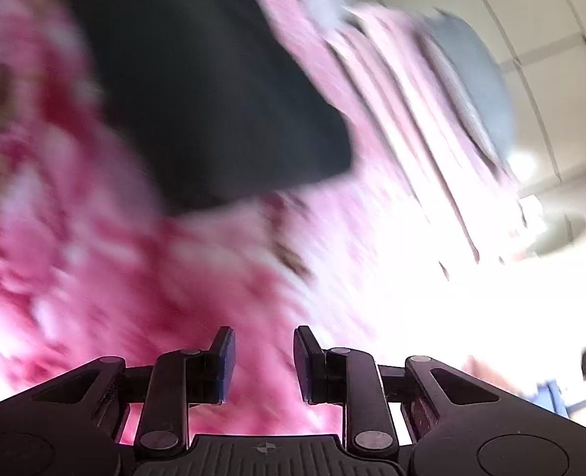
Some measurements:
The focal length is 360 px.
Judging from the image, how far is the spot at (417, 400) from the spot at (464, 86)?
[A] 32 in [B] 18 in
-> A
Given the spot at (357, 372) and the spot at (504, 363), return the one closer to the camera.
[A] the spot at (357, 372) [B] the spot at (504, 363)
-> A
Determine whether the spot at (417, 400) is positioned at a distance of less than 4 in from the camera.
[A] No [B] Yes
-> B
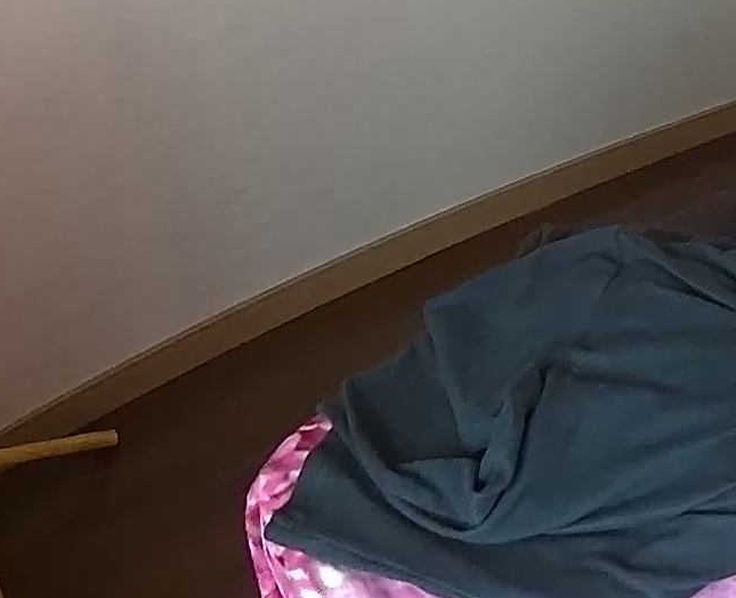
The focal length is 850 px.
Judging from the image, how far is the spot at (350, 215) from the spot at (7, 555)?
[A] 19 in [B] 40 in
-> B
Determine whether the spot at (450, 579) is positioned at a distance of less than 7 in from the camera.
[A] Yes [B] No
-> B
